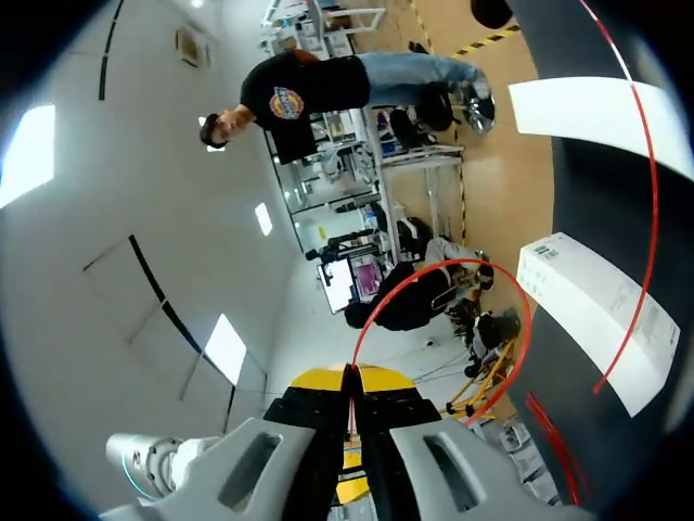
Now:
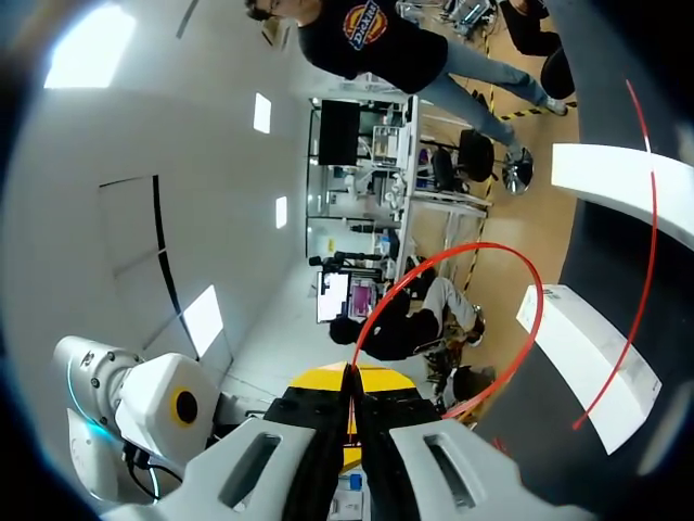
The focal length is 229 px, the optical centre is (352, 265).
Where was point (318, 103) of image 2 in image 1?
hidden
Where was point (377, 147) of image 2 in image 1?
[332, 127]
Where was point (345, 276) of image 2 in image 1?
[344, 261]
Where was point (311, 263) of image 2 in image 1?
[309, 257]
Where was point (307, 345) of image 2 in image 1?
[331, 337]
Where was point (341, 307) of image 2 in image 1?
[350, 292]
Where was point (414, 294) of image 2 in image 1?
[416, 256]
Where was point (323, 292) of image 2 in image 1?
[329, 283]
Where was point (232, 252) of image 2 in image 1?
[230, 275]
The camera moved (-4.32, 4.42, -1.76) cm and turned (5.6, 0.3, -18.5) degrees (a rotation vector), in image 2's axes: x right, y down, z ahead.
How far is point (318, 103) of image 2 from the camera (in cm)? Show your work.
In image 1: hidden, so can't triangulate
Depth by eye ~ 452.3 cm
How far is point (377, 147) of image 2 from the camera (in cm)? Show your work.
In image 1: (332, 127)
Lens distortion: too large to triangulate
Depth by eye ~ 178.7 cm
